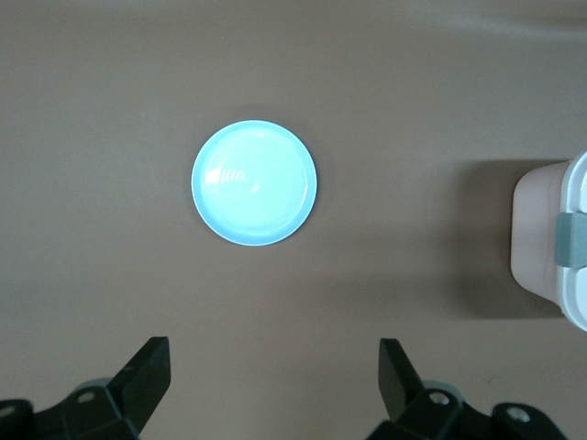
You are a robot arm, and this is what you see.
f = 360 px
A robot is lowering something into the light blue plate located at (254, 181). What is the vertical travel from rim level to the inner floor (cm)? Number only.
1.0
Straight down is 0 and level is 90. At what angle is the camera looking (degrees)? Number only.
4
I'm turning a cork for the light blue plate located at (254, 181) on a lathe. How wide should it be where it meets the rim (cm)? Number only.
17.2
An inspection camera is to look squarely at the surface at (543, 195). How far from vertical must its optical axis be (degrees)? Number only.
79
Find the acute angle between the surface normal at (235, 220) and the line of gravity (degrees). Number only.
3
